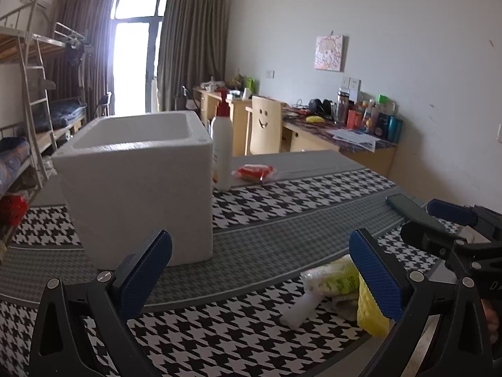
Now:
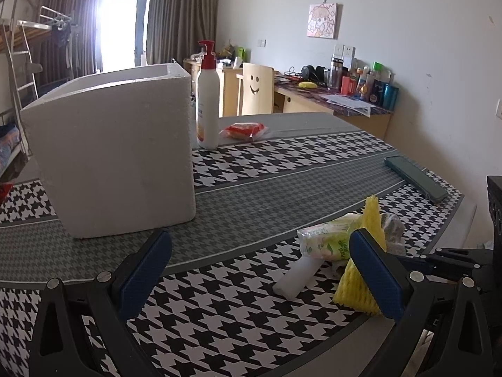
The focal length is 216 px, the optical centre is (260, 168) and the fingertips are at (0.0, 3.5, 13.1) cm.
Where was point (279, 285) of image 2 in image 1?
[285, 317]
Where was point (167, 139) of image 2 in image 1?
[193, 195]
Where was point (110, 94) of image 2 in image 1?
[139, 154]
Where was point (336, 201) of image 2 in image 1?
[338, 242]
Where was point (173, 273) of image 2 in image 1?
[193, 305]
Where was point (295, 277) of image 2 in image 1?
[299, 310]
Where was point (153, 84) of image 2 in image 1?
[179, 149]
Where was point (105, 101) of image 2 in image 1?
[134, 159]
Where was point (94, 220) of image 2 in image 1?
[120, 255]
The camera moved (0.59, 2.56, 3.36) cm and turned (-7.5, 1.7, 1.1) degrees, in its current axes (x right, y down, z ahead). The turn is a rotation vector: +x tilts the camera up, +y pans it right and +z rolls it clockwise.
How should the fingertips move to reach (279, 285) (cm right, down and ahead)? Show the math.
Same point in image 1: (285, 317)
Lens distortion: too large to triangulate
Estimated depth: about 16.7 cm
Right of the camera: about 1.7 cm
Down from the camera: about 10.2 cm
From the fingertips = (right, down, depth) - fingertips = (1.7, 10.2, 16.7) - (0.0, 3.5, 13.1) = (1.7, 6.7, 3.6) cm
Is that point where the fingertips would close? no
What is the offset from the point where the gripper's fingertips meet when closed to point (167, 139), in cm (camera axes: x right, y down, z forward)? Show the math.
Same point in image 1: (193, 195)
Lens distortion: too large to triangulate
Estimated depth: about 17.1 cm
Right of the camera: about -8.0 cm
Down from the camera: about -2.4 cm
From the fingertips = (right, down, depth) - fingertips = (-8.0, -2.4, 17.1) - (0.0, 3.5, 13.1) = (-8.0, -5.9, 4.0) cm
Is that point where the fingertips would close? no
